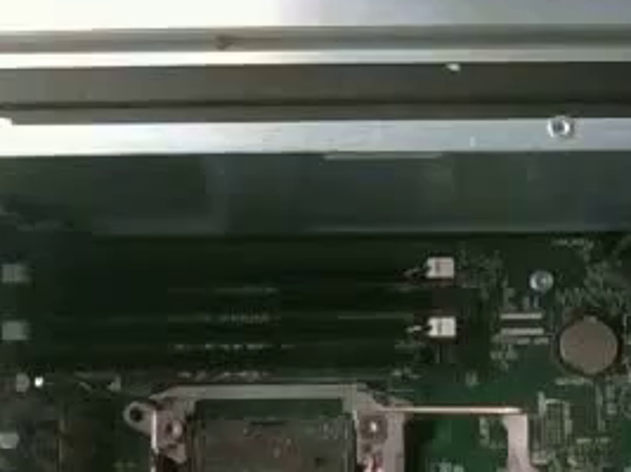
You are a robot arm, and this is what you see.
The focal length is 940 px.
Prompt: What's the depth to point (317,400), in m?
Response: Estimated at 0.331m.

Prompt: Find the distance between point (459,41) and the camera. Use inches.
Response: Maybe 15.0in.

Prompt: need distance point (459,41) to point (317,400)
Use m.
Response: I get 0.153m.

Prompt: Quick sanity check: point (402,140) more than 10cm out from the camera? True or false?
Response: True

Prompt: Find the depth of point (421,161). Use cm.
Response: Roughly 24.8cm from the viewpoint.

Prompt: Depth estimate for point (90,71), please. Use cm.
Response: I'd estimate 19.4cm.

